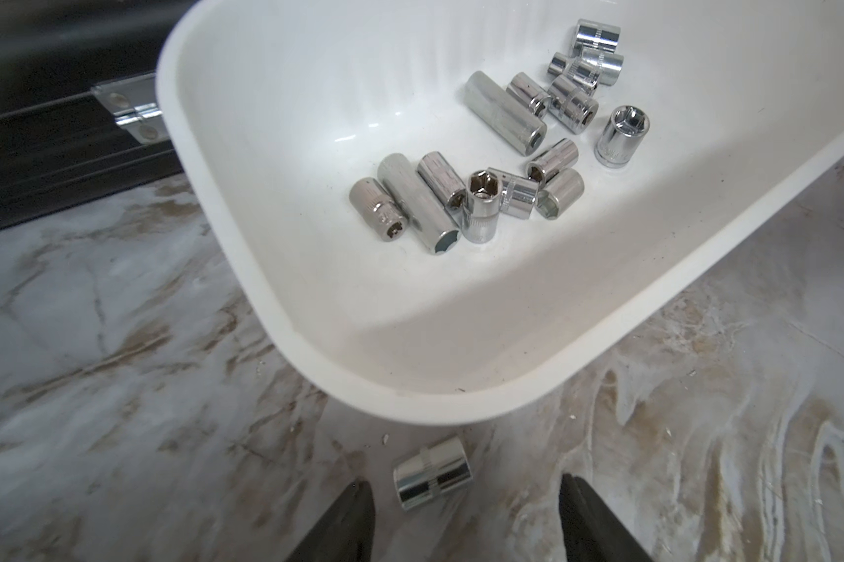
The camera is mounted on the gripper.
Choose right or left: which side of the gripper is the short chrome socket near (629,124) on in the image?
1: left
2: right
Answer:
2
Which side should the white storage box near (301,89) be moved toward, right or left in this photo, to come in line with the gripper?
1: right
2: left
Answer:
1
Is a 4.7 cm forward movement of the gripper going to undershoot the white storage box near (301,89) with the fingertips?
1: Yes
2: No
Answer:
1
